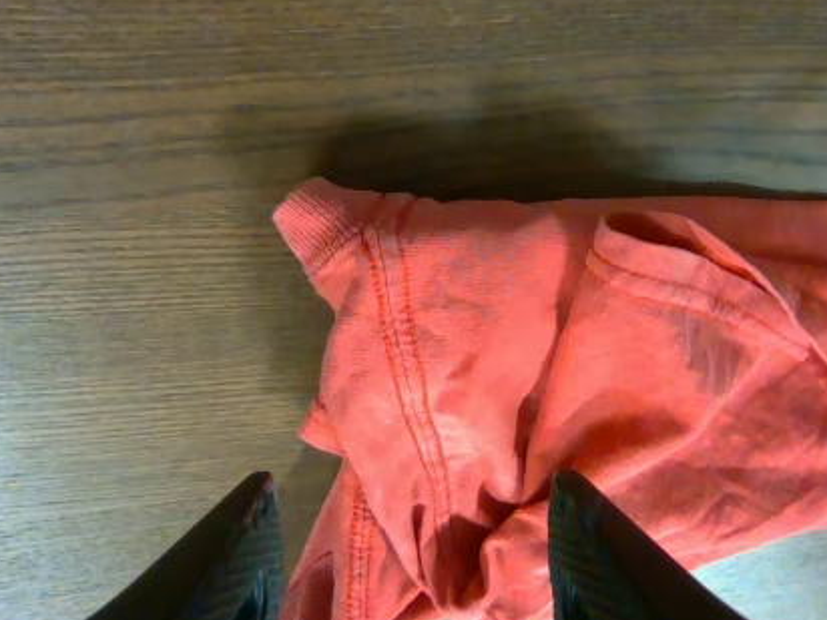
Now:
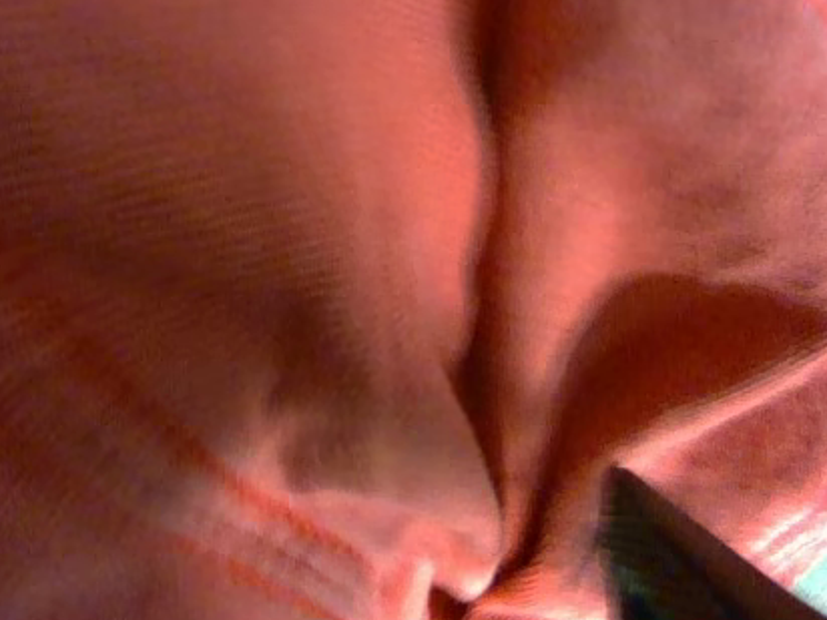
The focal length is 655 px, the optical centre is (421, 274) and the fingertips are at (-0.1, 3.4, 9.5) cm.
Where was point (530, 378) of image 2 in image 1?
[557, 419]
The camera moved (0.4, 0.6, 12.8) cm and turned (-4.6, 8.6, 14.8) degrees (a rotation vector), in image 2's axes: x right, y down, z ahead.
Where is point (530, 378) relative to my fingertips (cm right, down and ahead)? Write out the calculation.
Same point in image 1: (557, 419)
Lens distortion: small
Corrected for the turn = (557, 419) rotated by (4.6, -8.6, -14.8) degrees = (481, 337)
Disparity in x = 481 - 530 = -49 px
Pixels from centre = 481 - 421 = 60 px
Depth = (focal length · move right - pixels from centre · move ahead) / disparity = (655 · 0.4 - 60 · 12.8) / (-49) = (262 - 768) / (-49) = -506 / (-49) = 10.3 cm
Right of the camera = (x - centre x) · depth / focal length = (530 - 421) · 10.3 / 655 = 1.7 cm
Down from the camera = (y - centre y) · depth / focal length = (378 - 274) · 10.3 / 655 = 1.6 cm
From the fingertips = (right, down, depth) - fingertips = (1.7, 1.6, 10.3) - (-0.1, 3.4, 9.5) = (1.8, -1.8, 0.8) cm
Between the fingers? maybe
